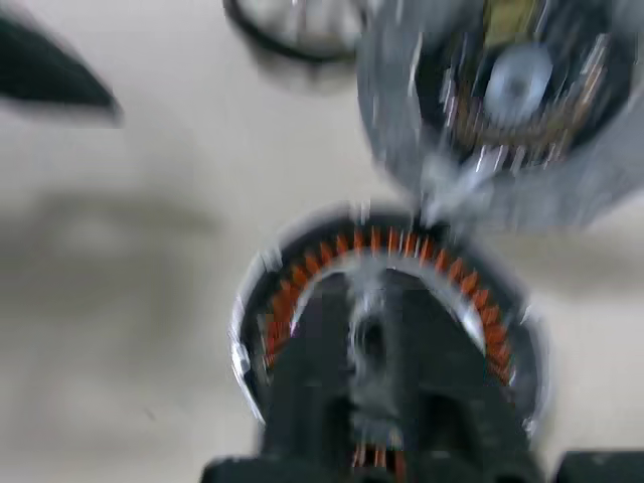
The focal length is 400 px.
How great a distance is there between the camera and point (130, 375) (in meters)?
0.13

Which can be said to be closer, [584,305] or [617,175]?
[617,175]

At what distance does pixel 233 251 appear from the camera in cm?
15.6

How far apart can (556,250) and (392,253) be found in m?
0.08

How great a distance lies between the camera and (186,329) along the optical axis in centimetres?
14.1

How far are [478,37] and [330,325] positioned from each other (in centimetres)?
8.5

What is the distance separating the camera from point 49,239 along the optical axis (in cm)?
15.7

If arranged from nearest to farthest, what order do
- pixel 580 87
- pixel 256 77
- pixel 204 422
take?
pixel 580 87
pixel 204 422
pixel 256 77

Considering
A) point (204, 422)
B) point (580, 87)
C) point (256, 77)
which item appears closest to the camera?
point (580, 87)

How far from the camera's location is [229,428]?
0.12m

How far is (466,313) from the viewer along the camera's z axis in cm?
12.8

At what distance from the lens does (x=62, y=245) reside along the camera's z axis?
15.5 cm

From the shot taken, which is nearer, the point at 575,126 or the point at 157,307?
the point at 575,126

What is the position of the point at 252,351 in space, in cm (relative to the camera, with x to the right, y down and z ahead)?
(-1.9, 3.3, 11.9)

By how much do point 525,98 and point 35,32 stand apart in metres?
0.14

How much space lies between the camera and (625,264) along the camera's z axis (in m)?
0.16

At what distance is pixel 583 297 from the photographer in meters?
0.15

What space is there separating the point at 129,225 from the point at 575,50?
16.0 centimetres

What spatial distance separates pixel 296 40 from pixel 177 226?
0.358ft

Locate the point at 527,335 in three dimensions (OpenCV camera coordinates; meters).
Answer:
(0.065, 0.029, 0.122)

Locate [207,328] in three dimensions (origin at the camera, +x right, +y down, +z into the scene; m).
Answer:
(-0.038, 0.031, 0.141)

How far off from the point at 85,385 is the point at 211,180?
9.1cm

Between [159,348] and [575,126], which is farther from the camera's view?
[159,348]
